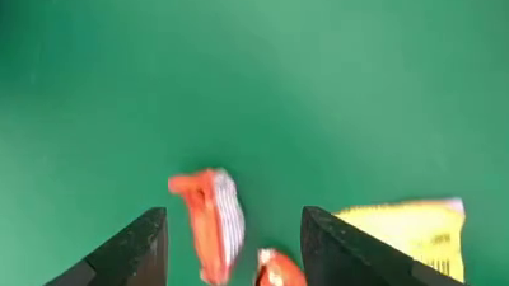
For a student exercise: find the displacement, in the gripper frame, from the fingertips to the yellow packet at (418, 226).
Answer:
That's 4.4 inches right, 2.4 inches down and 4.1 inches forward.
